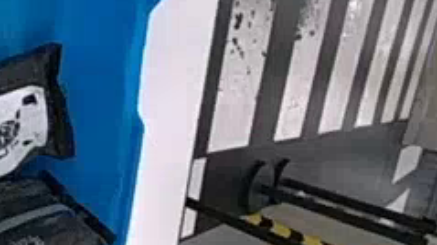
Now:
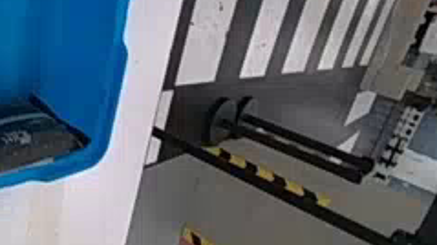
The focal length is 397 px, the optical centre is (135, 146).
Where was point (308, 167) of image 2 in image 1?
[360, 232]
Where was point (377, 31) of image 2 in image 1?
[413, 84]
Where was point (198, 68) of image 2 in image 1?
[230, 133]
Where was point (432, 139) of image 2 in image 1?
out of view
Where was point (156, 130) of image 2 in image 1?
[189, 201]
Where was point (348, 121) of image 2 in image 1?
[395, 178]
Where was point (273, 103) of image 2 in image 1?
[312, 164]
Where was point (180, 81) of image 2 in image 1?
[212, 147]
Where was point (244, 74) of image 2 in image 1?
[278, 136]
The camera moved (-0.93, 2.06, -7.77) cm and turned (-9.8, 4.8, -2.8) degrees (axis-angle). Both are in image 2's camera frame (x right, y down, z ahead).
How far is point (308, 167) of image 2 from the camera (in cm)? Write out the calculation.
Match in image 1: (360, 232)
Lens distortion: small
Corrected for the turn = (360, 232) rotated by (9.8, -4.8, 2.8) degrees = (311, 170)
Shift in x = 311 − 308 = 3 px, too small to triangulate
Depth ≈ 263.8 cm
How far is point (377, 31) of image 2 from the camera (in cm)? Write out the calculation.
Match in image 1: (413, 84)
Lens distortion: small
Corrected for the turn = (413, 84) rotated by (9.8, -4.8, 2.8) degrees = (380, 30)
Shift in x = 380 − 377 = 3 px, too small to triangulate
Depth ≈ 512.1 cm
